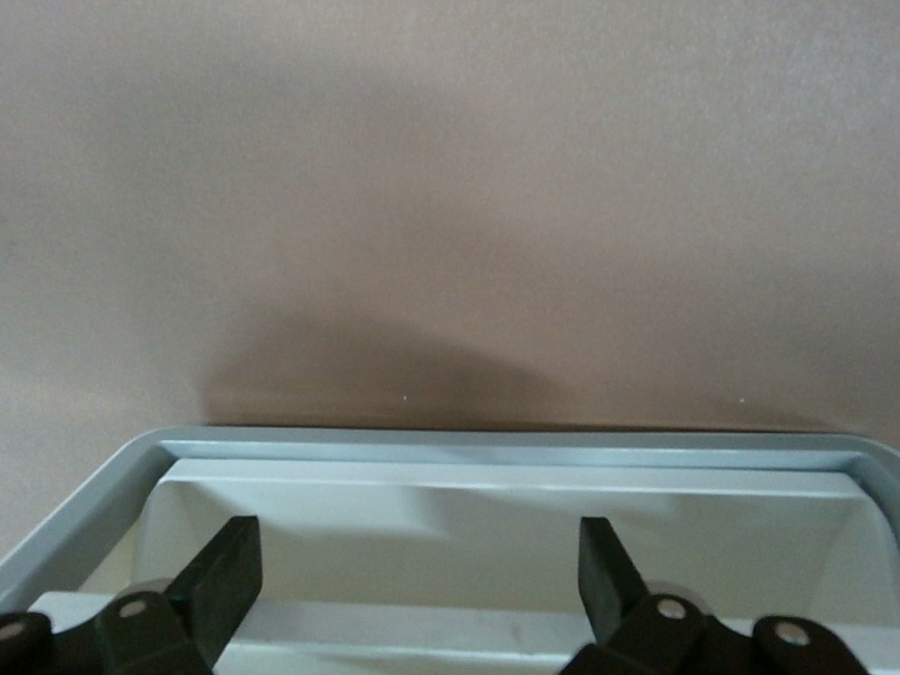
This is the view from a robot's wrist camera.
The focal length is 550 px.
pointing at the shallow white plastic drawer seen at (436, 556): required horizontal and vertical move
1: right by 0 centimeters, then up by 2 centimeters 2: right by 0 centimeters, then down by 2 centimeters
2
Give me the range from the camera to the shallow white plastic drawer seen at (436, 556).
1: 30 centimeters 2: 21 centimeters
2
